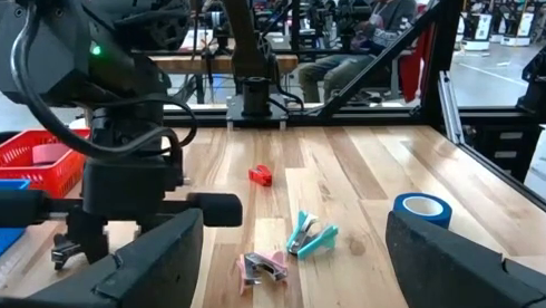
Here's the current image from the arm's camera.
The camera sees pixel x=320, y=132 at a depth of 72.7 centimeters.
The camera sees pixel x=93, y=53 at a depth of 22.1 centimeters.
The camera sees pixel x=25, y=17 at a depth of 21.1 centimeters.
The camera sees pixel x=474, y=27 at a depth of 410.4 centimeters.
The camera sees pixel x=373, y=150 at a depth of 63.8 centimeters.
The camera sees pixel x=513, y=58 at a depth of 399.9 centimeters.
